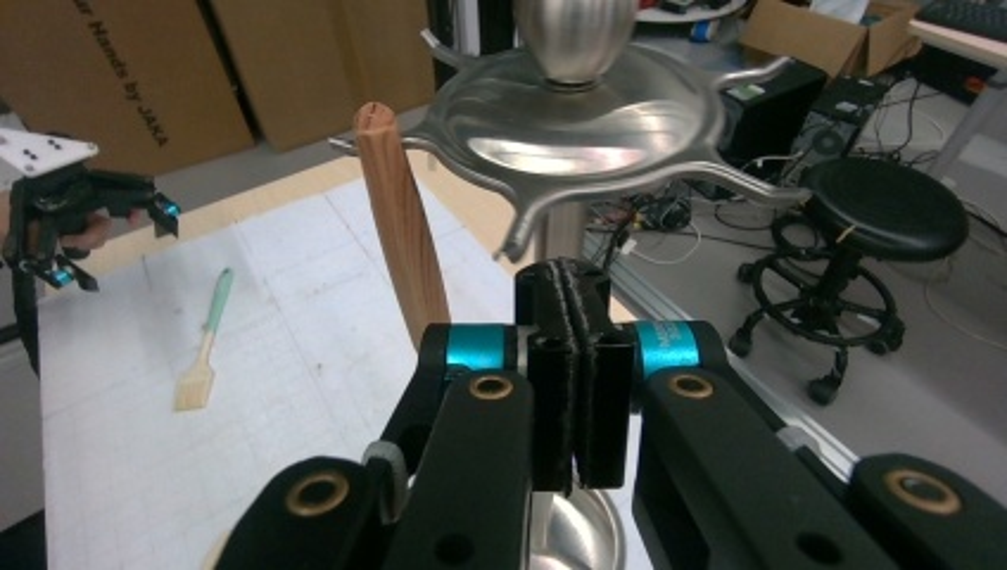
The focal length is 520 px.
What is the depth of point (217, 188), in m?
1.859
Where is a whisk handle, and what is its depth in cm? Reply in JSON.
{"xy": [404, 238], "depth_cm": 15.9}
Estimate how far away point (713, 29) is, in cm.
262.5
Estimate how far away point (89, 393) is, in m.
0.542
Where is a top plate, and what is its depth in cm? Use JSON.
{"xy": [583, 112], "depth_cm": 13.7}
